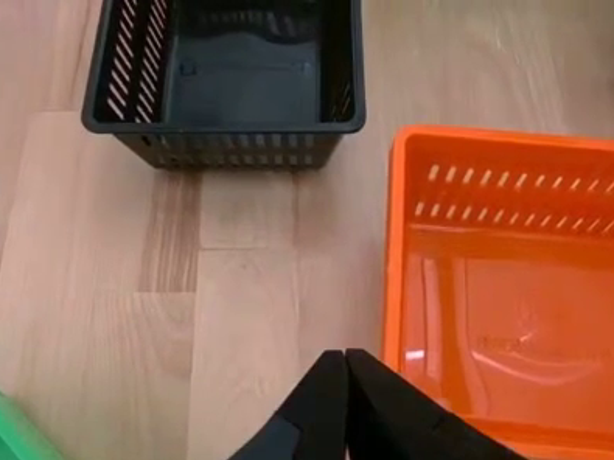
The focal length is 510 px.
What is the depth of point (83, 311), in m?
0.226
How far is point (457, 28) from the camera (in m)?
0.274
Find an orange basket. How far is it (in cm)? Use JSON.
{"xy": [586, 313], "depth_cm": 22.0}
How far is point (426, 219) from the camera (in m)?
0.227
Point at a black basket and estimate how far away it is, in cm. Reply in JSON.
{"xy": [226, 84], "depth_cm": 26.1}
